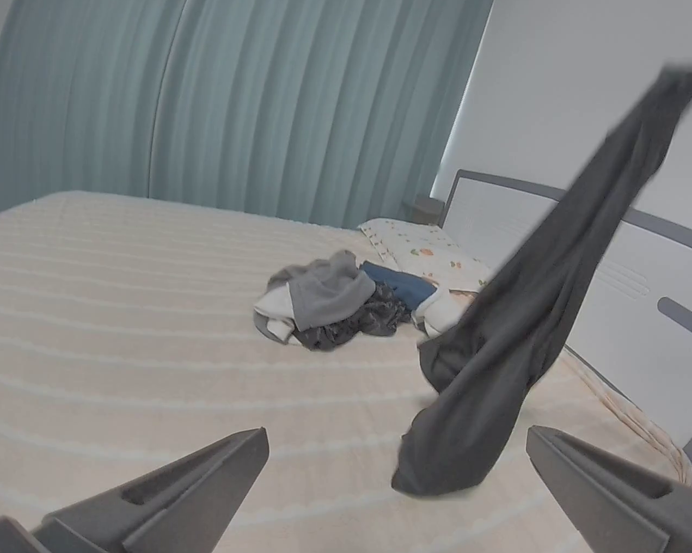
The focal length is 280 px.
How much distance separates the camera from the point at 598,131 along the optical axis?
24.35 inches

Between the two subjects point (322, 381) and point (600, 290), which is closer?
point (322, 381)

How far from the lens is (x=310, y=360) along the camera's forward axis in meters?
0.471

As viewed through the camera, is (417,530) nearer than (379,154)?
Yes

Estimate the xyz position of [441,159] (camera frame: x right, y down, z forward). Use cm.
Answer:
(59.0, -76.2, 168.4)

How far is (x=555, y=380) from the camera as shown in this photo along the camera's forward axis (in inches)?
20.71

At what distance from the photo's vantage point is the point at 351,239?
4.151ft

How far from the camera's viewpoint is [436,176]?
172.5 centimetres

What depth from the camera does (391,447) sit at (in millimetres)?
329

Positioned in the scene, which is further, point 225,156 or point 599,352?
point 225,156

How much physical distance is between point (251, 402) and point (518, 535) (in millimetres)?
379

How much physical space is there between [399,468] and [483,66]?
1.935 meters

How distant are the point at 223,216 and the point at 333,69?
101.3cm

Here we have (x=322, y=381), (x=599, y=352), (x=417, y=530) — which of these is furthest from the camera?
(x=599, y=352)

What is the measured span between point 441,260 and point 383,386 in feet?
1.962

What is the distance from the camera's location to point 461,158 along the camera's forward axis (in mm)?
1438

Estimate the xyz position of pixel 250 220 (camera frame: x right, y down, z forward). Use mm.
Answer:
(-415, -242, 1216)

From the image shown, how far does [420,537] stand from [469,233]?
4.012ft

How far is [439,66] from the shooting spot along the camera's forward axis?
1.442m

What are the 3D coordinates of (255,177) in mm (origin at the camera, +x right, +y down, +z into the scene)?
(-533, -571, 1593)

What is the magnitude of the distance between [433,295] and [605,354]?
19.75 inches

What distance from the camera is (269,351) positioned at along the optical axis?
0.469m

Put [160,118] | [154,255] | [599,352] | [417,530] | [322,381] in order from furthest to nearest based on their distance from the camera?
1. [160,118]
2. [154,255]
3. [599,352]
4. [322,381]
5. [417,530]
